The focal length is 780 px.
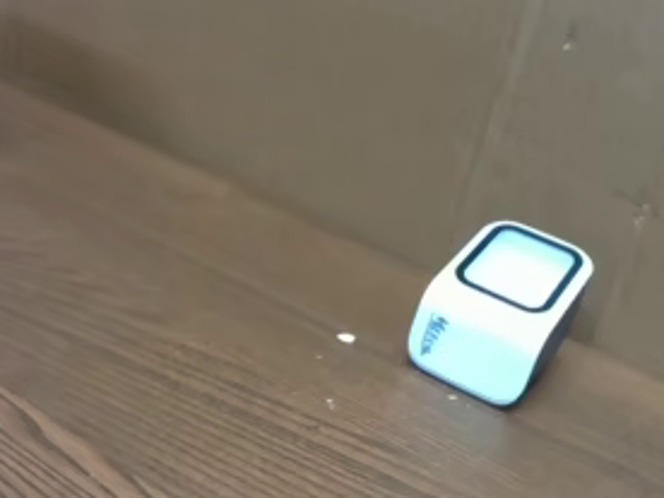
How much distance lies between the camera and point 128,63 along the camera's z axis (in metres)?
0.896

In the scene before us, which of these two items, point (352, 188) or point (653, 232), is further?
point (352, 188)

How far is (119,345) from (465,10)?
0.386 m

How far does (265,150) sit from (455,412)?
0.397 meters

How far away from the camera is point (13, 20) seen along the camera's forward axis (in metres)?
0.995

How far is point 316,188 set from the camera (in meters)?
0.775

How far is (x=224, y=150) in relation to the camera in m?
0.836

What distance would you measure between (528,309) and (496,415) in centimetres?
7.3

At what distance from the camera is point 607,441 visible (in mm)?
491

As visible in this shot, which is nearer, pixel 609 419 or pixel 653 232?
pixel 609 419

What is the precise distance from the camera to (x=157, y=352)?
0.493m

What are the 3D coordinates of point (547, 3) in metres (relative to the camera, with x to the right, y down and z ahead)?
(0.171, -0.194, 0.613)

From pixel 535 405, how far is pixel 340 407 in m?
0.142

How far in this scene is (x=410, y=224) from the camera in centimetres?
71.9

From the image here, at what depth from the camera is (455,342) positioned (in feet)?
1.676

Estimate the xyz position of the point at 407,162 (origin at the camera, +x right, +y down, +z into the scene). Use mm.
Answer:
(70, -77, 710)

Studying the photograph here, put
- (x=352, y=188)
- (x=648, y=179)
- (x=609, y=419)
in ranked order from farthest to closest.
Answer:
(x=352, y=188), (x=648, y=179), (x=609, y=419)

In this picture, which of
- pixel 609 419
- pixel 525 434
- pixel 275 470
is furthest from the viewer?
pixel 609 419

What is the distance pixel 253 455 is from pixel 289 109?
17.16 inches

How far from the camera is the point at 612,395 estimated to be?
55.5 centimetres

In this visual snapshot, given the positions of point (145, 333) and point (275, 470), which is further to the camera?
point (145, 333)

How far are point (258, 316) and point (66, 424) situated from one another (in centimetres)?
17.7

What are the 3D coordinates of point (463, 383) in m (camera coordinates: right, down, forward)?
(0.089, 0.090, 0.514)
